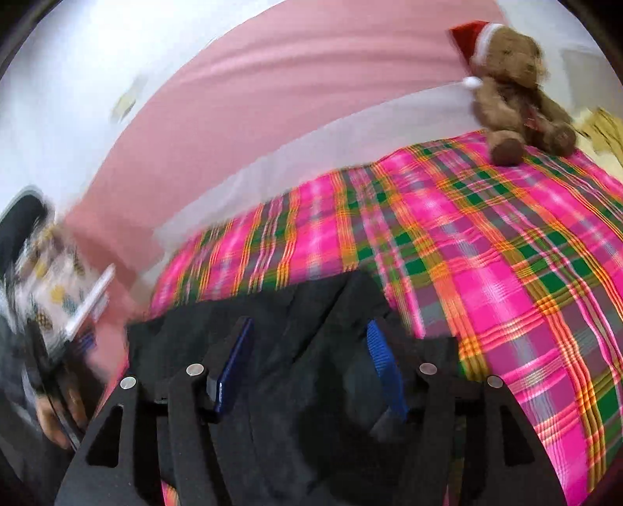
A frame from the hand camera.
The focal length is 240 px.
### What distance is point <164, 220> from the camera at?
0.917 metres

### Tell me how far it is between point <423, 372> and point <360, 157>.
0.742 metres

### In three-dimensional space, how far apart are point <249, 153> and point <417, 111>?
0.554 metres

